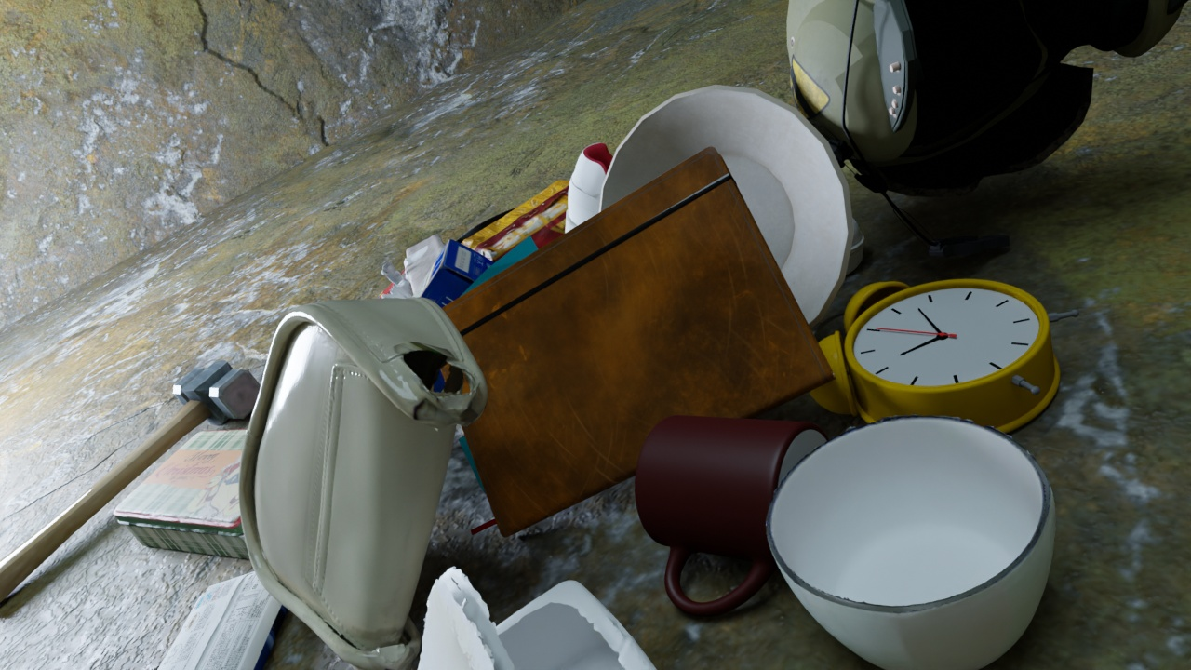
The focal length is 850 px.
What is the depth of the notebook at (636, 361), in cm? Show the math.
Edge pixels: (464, 439), (785, 279)
Physical span parallel to the image plane: about 23.0 cm
Span in pixels = sqrt((785 - 464)^2 + (439 - 279)^2) = 359 px
Distance from the camera = focal length * physical span / span in pixels = 850 * 23.0 / 359 = 54.5 cm
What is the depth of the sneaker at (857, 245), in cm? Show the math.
Edge pixels: (568, 185), (864, 236)
Physical span parallel to the image plane: about 23.3 cm
Span in pixels = sqrt((864 - 568)^2 + (236 - 185)^2) = 300 px
Distance from the camera = focal length * physical span / span in pixels = 850 * 23.3 / 300 = 66.0 cm
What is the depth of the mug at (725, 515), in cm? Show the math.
Edge pixels: (714, 417), (714, 617)
Physical span parallel to the image plane: about 10.5 cm
Span in pixels = 617 - 417 = 200 px
Distance from the camera = focal length * physical span / span in pixels = 850 * 10.5 / 200 = 44.6 cm
